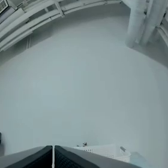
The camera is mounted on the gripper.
Prompt: Report the depth value at the point at x=82, y=121.
A: 678 mm B: 983 mm
Response: B

Prompt: Report the depth value at the point at x=59, y=42.
A: 1428 mm B: 301 mm C: 655 mm D: 3112 mm
Response: A

Prompt: Report the depth value at the point at x=1, y=33.
A: 1125 mm B: 776 mm
Response: A

Prompt: Report the depth value at the point at x=3, y=49.
A: 906 mm B: 2184 mm C: 1407 mm
Response: C

